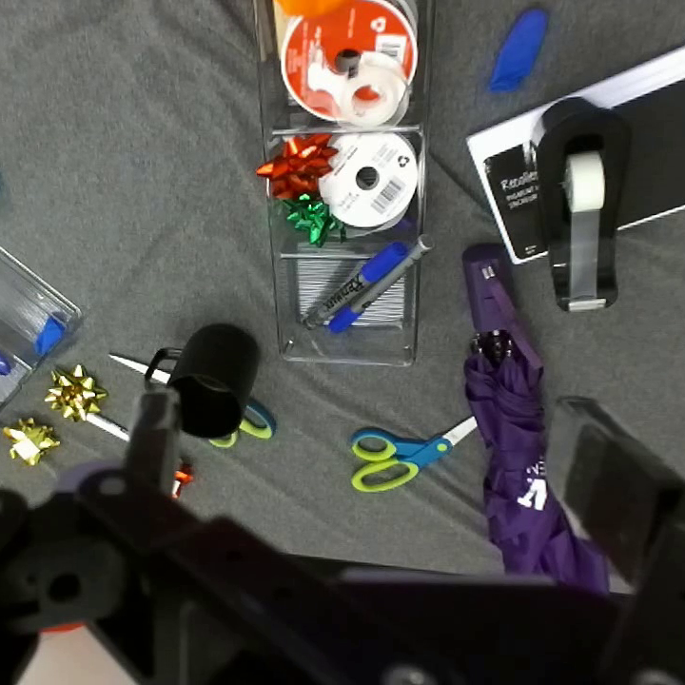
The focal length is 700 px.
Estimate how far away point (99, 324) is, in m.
0.79
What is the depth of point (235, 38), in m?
0.58
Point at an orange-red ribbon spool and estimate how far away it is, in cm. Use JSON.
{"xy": [309, 57], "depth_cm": 51.8}
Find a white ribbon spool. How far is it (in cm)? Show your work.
Pixel: (384, 166)
Endpoints: (318, 181), (418, 181)
Apparent span = 418 − 318 = 100 px
True span ≈ 8.4 cm
Depth = focal length × true span ÷ apparent span = 700 × 8.4 ÷ 100 = 58.8 cm
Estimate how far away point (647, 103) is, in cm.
53.8
